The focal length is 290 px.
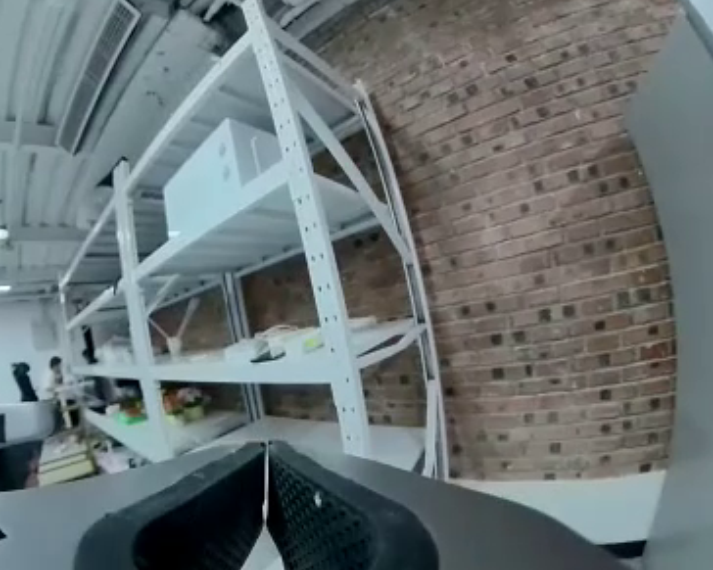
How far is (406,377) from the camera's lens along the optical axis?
1231mm

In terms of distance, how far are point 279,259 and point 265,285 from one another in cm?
21.4

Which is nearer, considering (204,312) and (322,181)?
(322,181)

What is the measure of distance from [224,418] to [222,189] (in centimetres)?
138.9

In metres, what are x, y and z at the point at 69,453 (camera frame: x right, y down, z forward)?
(-3.205, 2.031, 2.070)

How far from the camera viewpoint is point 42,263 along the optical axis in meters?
3.369

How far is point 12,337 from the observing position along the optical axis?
324.2 centimetres

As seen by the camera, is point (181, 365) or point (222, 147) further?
point (181, 365)

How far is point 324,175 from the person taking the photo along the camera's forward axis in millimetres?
1366

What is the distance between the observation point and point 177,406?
1.459 metres

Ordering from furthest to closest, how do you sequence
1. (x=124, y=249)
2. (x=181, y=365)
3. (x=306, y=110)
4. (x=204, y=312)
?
(x=204, y=312) > (x=124, y=249) > (x=181, y=365) > (x=306, y=110)

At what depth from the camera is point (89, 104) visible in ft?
3.791

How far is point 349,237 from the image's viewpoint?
4.343 feet

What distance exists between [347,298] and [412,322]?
13.60 inches

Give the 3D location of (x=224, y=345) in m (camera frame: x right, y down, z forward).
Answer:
(-0.798, 0.379, 1.671)

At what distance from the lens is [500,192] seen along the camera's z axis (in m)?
1.055

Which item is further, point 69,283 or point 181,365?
point 69,283

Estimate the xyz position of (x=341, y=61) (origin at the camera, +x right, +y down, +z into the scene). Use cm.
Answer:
(-0.9, -107.3, 127.9)

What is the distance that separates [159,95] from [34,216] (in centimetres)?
283.5

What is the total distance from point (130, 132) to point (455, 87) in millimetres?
1963

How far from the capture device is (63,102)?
1.251 m

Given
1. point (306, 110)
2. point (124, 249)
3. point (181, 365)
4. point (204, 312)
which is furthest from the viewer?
point (204, 312)

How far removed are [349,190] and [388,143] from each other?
1.646 ft
